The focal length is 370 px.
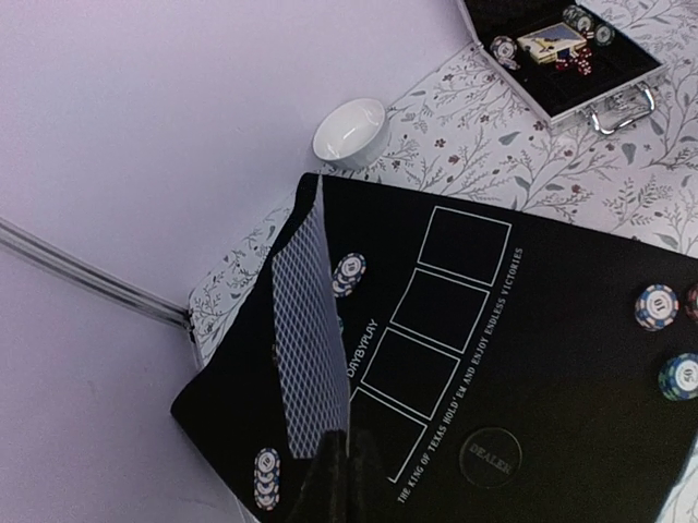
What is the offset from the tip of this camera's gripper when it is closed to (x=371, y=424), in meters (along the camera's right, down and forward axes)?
(0.027, 0.131, 0.285)

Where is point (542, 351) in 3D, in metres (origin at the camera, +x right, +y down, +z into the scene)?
(0.190, 0.091, 0.318)

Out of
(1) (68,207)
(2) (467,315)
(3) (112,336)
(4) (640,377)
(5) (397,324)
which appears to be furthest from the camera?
(3) (112,336)

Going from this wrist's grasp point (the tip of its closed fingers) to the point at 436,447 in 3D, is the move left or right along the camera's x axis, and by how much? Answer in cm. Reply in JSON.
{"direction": "right", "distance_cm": 9.0}

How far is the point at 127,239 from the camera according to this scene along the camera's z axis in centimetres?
53.0

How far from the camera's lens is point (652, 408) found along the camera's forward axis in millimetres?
237

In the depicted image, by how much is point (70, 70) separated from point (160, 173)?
0.205m

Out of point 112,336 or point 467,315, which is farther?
point 112,336

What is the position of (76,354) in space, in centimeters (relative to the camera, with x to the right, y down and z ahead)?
(-38.1, 13.8, 42.0)

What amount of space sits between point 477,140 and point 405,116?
140 millimetres

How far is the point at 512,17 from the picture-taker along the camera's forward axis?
45.4 centimetres

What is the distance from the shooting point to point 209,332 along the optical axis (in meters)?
0.584

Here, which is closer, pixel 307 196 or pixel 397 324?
pixel 397 324

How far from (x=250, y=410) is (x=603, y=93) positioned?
0.614 m

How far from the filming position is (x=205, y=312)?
61.1 cm

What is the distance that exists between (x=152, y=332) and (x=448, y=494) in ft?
1.771

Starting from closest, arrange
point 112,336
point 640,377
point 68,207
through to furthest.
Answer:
point 640,377 < point 68,207 < point 112,336

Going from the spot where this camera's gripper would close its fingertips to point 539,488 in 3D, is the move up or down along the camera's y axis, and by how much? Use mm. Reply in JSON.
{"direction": "down", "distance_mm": 160}

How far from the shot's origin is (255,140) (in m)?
0.530

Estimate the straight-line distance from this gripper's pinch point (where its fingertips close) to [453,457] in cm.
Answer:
28.8

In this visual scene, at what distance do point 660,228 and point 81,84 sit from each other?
69.7cm

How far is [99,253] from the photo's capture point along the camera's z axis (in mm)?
518

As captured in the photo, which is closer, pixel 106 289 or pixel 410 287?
pixel 410 287

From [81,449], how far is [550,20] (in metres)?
0.890

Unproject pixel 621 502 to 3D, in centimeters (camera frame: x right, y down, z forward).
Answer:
(24.3, 21.8, 21.6)

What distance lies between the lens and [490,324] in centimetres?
35.9

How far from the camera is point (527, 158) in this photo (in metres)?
0.414
